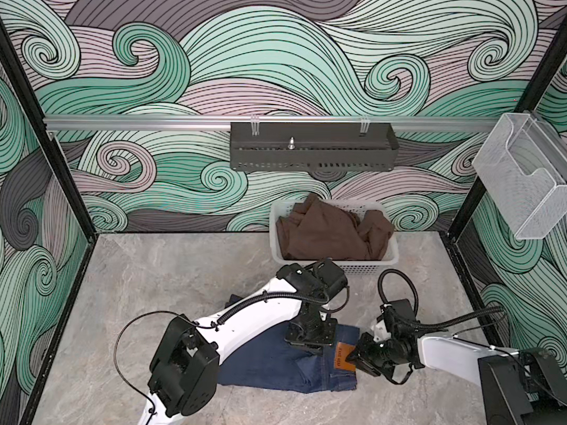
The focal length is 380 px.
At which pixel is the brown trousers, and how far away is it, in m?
(315, 228), 1.135 m
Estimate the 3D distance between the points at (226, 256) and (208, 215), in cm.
16.3
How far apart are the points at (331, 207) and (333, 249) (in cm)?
16.0
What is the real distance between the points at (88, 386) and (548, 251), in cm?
113.5
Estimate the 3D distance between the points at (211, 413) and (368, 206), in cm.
77.2
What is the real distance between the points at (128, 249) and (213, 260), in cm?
27.6
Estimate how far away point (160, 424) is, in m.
0.573
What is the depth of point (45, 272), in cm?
102.7
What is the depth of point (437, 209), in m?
1.242
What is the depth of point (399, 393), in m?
0.903
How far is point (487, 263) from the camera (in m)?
1.124
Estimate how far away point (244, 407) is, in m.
0.880
